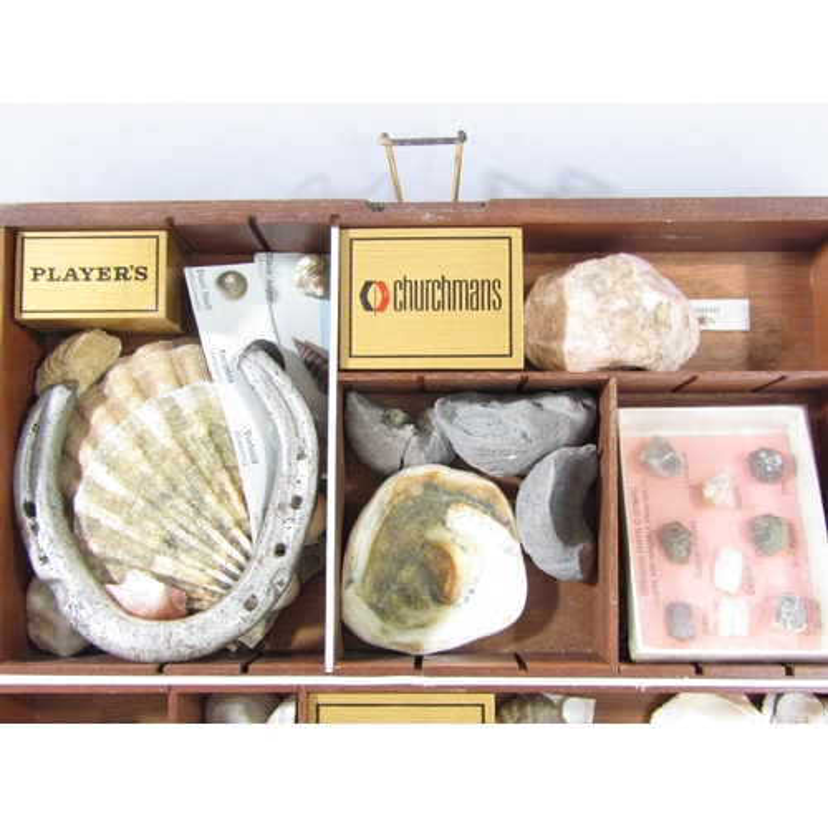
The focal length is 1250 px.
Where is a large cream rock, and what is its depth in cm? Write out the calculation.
Location: (608, 318)
Endpoints: (524, 317), (698, 320)
Span in the image = √((698 − 524)² + (320 − 317)²) = 174 px
Actual span ≈ 7.3 cm
Depth = focal length × actual span ÷ span in the image = 1250 × 7.3 ÷ 174 = 52.4 cm
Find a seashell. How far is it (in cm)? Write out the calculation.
Location: (158, 476)
Endpoints: (134, 353), (187, 611)
Span in the image = √((187 − 134)² + (611 − 353)²) = 263 px
Actual span ≈ 11.2 cm
Depth = focal length × actual span ÷ span in the image = 1250 × 11.2 ÷ 263 = 53.2 cm
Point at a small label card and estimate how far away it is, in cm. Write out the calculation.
Location: (722, 315)
Endpoints: (693, 308), (749, 317)
Span in the image = √((749 − 693)² + (317 − 308)²) = 57 px
Actual span ≈ 2.5 cm
Depth = focal length × actual span ÷ span in the image = 1250 × 2.5 ÷ 57 = 54.8 cm
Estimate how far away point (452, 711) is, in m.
0.508
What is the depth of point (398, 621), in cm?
52.1
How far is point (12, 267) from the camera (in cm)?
52.8
